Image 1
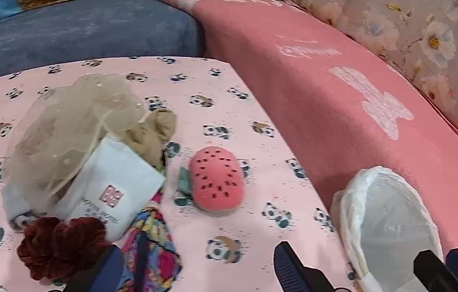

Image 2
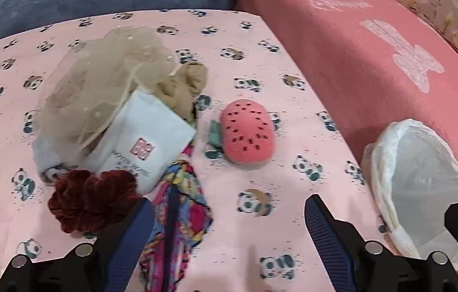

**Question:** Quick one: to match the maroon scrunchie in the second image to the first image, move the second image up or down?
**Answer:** Down

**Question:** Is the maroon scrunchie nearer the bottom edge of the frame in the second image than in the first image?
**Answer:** No

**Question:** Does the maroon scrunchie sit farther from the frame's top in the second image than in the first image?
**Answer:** No

